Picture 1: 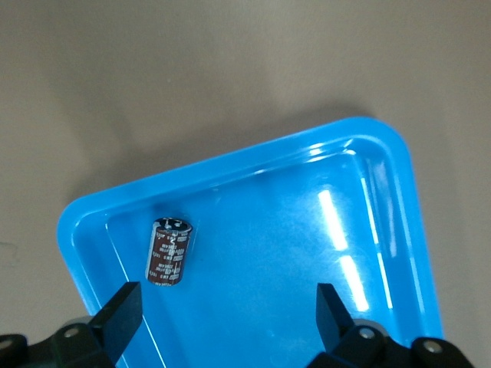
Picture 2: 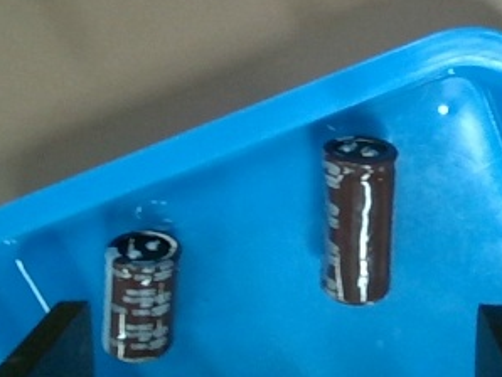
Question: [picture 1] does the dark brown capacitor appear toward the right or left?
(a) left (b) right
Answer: (a) left

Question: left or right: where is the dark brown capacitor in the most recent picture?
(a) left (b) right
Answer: (b) right

